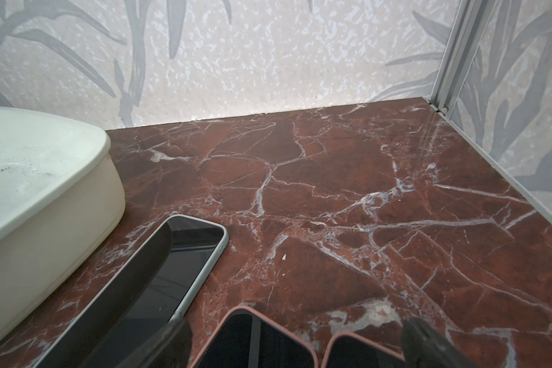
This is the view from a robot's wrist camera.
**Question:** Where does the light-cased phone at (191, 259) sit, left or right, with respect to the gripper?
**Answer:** Left.

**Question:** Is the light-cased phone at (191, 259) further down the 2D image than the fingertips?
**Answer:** No.

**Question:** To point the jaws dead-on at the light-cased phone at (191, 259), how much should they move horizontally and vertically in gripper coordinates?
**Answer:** Left by 96 mm and down by 50 mm.

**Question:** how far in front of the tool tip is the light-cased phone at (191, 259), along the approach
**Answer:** 96 mm.

